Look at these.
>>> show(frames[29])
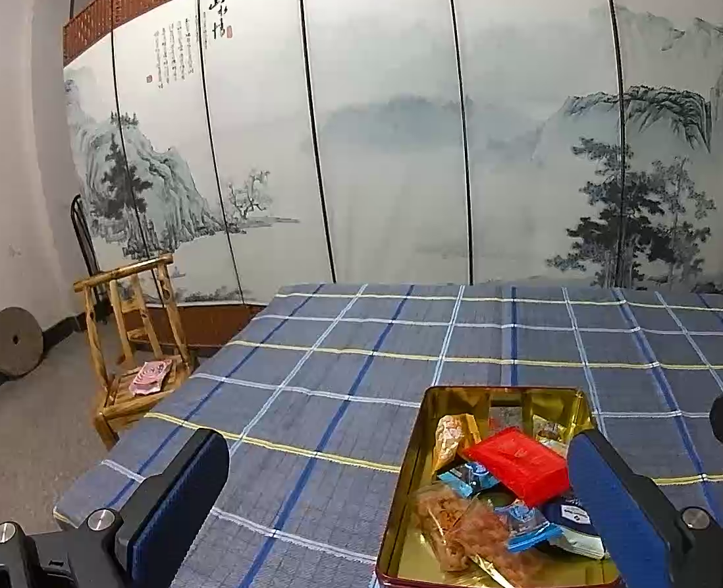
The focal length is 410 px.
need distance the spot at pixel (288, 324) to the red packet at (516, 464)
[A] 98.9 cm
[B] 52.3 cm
[B]
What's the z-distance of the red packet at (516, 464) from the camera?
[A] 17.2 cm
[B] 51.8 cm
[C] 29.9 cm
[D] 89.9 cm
[C]
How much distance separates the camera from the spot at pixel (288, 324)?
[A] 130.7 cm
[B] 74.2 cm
[B]
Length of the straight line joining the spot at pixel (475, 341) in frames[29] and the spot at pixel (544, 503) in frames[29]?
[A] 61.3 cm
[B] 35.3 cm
[B]
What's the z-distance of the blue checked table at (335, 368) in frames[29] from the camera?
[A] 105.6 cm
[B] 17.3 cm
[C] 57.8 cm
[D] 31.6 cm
[C]
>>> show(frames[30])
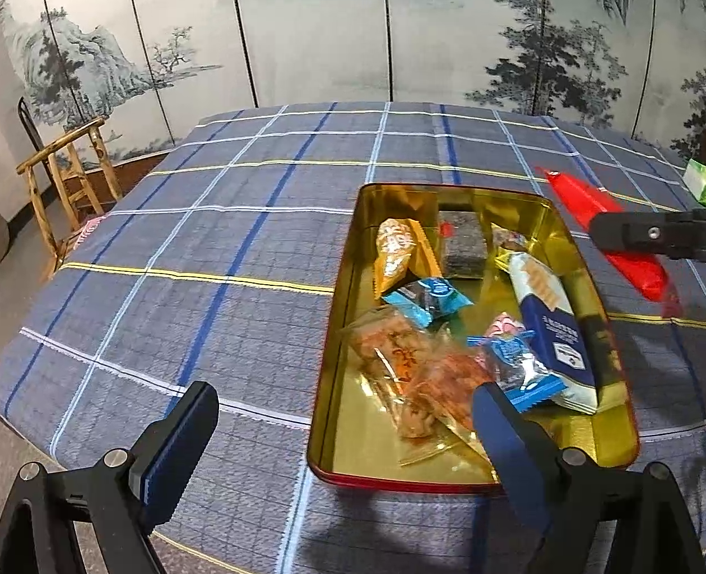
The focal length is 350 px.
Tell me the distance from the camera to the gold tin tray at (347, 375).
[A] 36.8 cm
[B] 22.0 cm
[B]
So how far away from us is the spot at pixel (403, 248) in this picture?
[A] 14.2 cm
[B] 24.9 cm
[B]
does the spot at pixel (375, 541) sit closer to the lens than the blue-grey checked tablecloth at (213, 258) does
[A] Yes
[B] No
[A]
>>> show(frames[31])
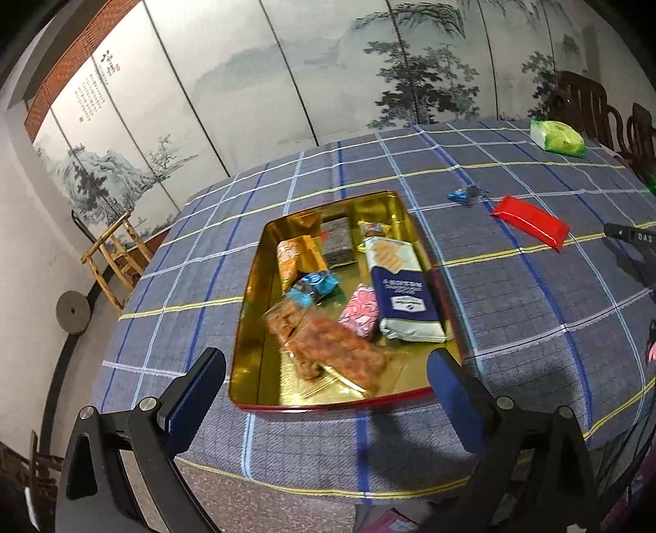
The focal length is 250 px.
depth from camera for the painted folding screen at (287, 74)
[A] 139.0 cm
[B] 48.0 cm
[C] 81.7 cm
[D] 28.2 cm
[C]
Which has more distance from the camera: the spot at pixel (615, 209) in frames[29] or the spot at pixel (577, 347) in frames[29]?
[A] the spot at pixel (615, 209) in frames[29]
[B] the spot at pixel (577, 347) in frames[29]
[A]
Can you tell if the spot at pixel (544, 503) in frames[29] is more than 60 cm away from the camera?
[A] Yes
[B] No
[B]
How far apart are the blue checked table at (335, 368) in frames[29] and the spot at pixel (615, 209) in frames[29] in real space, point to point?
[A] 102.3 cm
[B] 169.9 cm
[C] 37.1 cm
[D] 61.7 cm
[A]
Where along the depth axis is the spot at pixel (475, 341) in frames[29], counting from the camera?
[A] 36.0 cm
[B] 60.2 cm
[B]
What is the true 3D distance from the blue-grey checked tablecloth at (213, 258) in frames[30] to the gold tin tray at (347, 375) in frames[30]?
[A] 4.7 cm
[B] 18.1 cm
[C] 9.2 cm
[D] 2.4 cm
[B]
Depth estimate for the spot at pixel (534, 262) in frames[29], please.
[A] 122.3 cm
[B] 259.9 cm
[A]
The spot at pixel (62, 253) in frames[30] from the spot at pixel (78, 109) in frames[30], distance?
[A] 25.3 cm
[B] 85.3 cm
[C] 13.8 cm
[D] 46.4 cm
[B]
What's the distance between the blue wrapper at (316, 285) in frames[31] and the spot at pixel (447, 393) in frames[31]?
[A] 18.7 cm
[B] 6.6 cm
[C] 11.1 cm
[A]
